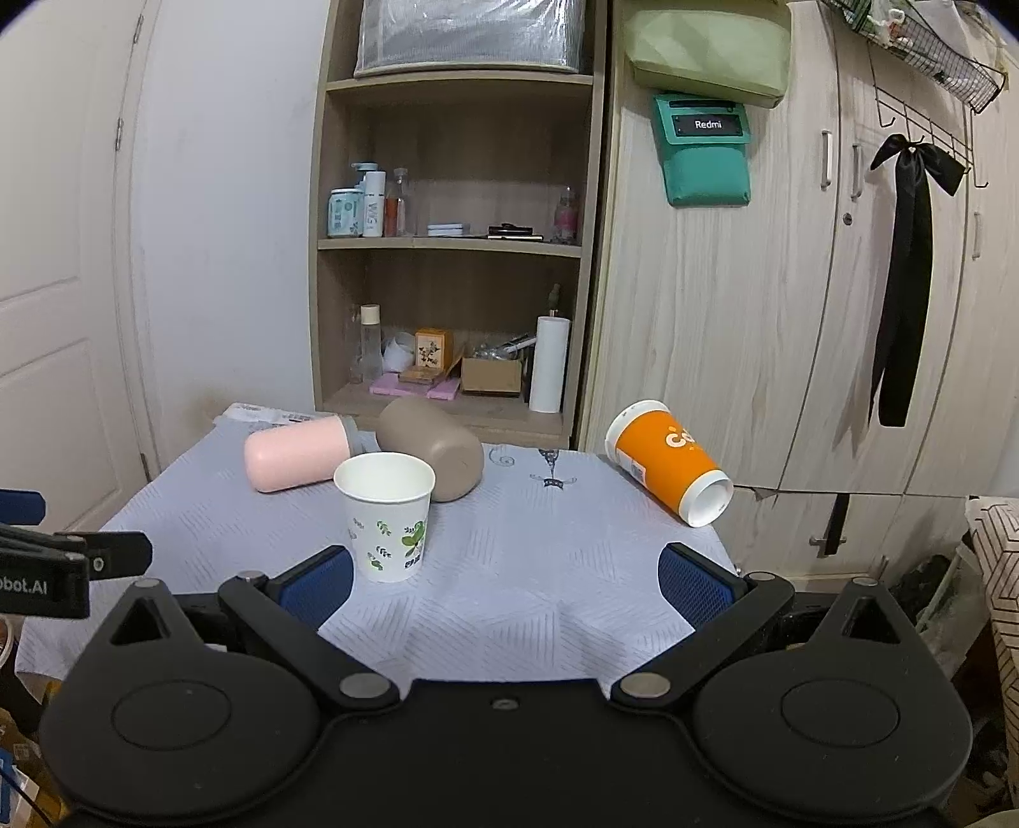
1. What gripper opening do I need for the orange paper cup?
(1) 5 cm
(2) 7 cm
2
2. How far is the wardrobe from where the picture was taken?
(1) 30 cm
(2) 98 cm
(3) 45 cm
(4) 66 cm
4
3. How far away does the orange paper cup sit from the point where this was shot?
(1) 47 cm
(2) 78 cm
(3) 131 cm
1
